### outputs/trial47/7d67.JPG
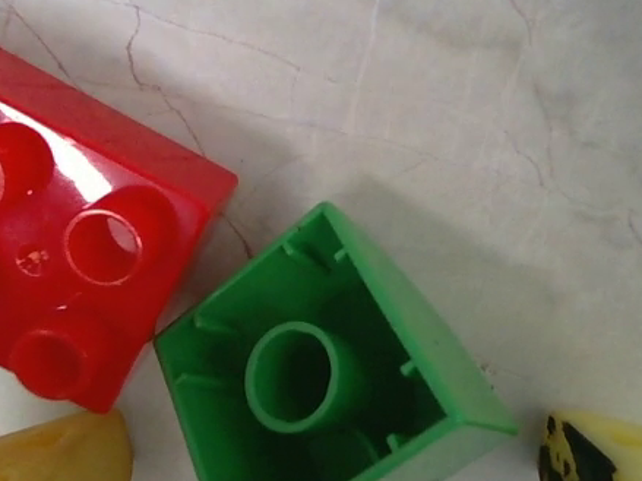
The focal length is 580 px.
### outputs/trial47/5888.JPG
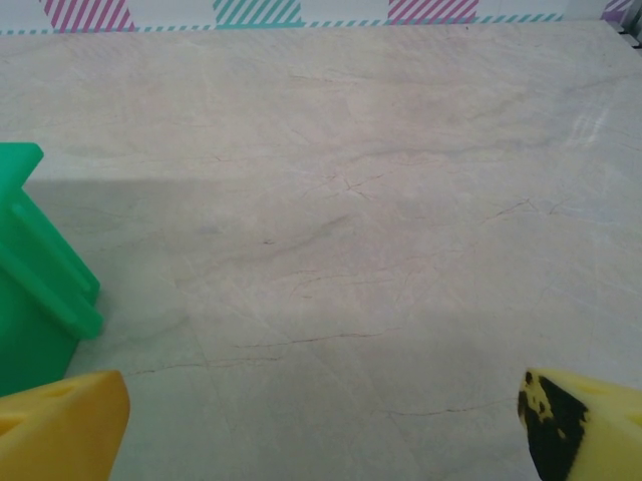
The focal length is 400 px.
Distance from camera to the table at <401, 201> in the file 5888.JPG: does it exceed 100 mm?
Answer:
Yes
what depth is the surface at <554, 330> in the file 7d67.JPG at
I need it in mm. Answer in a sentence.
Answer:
The surface at <554, 330> in the file 7d67.JPG lies at roughly 87 mm from the camera.
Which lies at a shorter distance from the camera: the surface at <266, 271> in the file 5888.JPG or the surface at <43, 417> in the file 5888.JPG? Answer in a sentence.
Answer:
Of the surface at <266, 271> in the file 5888.JPG and the surface at <43, 417> in the file 5888.JPG, the one in front from the camera's view is the surface at <43, 417> in the file 5888.JPG.
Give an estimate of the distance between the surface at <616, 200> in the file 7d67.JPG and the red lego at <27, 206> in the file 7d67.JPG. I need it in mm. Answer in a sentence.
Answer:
A string stretched from the surface at <616, 200> in the file 7d67.JPG to the red lego at <27, 206> in the file 7d67.JPG would measure 77 mm.
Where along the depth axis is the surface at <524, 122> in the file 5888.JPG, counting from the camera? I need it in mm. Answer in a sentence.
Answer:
The camera is separated from the surface at <524, 122> in the file 5888.JPG by 265 mm.
